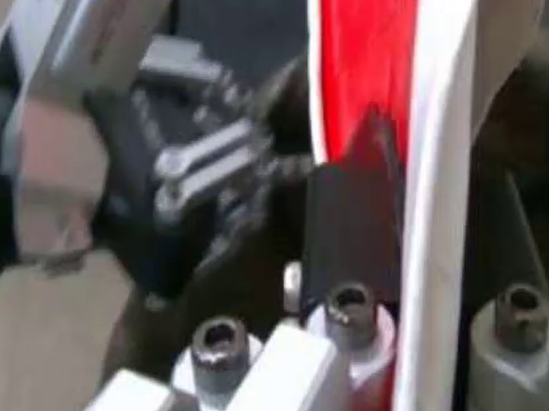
**Would you say point (86, 323) lies more than 110 centimetres from where the camera is? Reply YES or NO.**
NO

**Looking at this photo, what's the depth of point (244, 20)?**
72.3 centimetres

**how far away is point (75, 348) from the camera in this shot**
76.1 centimetres

**Please report the distance between the lens and point (294, 30).**
75.5 centimetres

